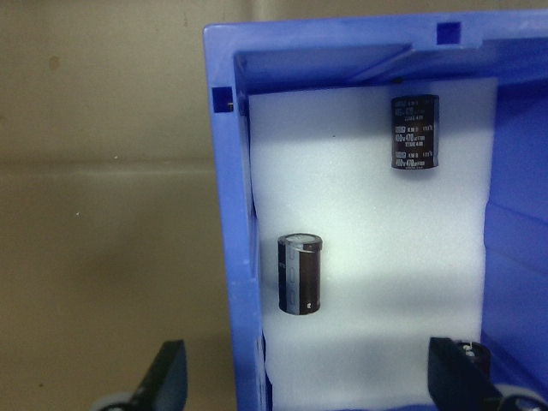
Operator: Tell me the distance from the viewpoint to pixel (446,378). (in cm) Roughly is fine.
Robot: Close to 13 centimetres.
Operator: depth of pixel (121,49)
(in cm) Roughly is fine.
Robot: 28 centimetres, roughly.
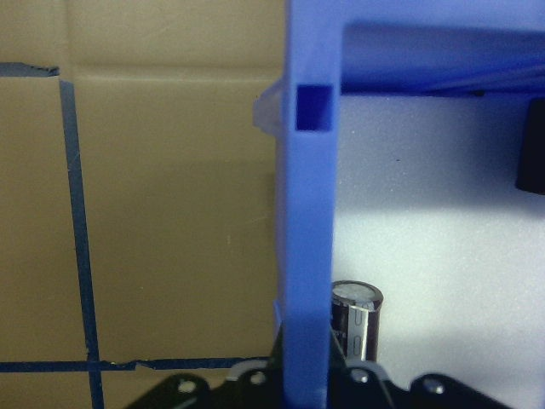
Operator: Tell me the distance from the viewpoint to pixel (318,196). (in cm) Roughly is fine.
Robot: Close to 8 centimetres.
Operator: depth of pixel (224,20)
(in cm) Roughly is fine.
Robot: 29 centimetres, roughly.
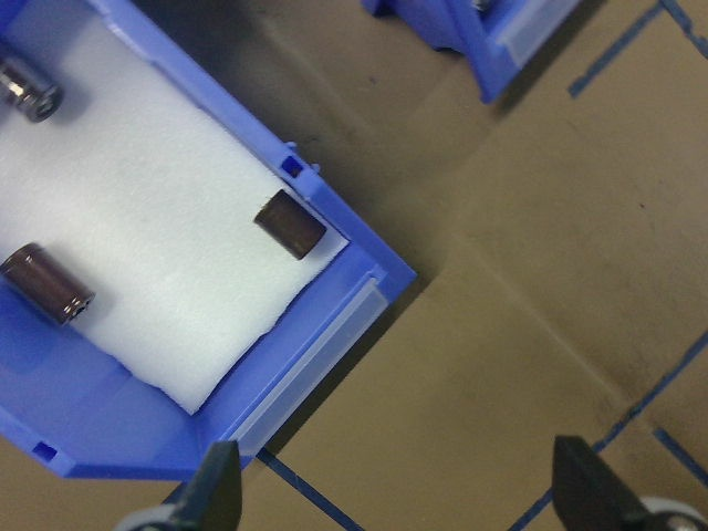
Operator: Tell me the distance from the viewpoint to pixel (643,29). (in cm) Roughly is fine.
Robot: Close to 39 centimetres.
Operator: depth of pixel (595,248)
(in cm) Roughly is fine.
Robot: 41 centimetres, roughly.
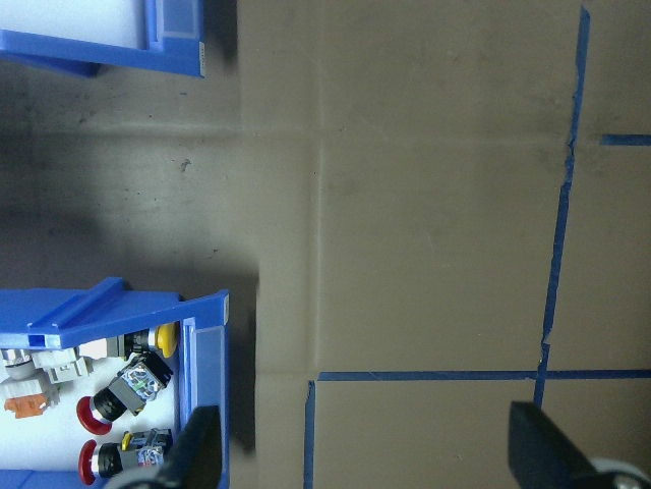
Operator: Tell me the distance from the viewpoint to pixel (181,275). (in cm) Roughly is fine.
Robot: Close to 45 centimetres.
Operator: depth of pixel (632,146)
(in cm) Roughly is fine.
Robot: 44 centimetres, roughly.
